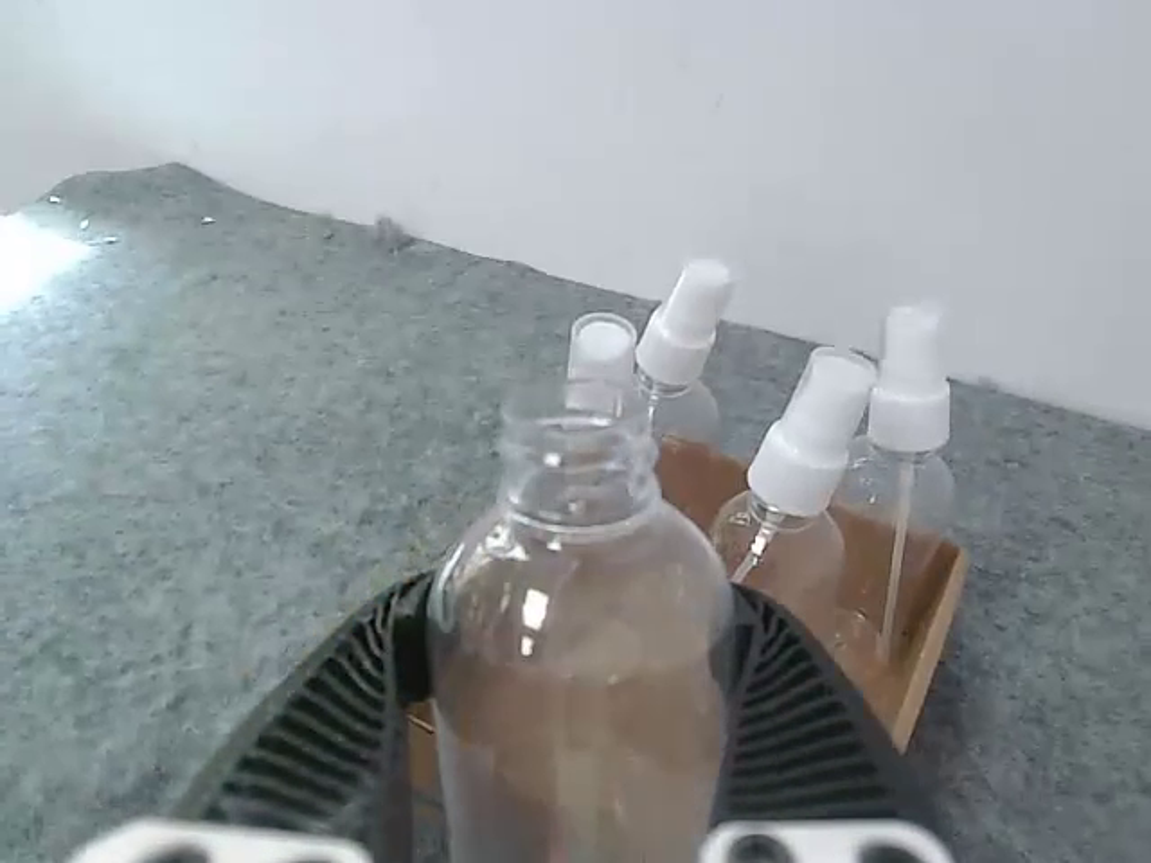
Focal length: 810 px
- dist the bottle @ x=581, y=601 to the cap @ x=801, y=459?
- 4.8 in.
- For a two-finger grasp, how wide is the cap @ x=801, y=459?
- 0.7 in.
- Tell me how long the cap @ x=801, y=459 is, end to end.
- 1.9 in.
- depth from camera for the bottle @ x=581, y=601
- 4.2 in.
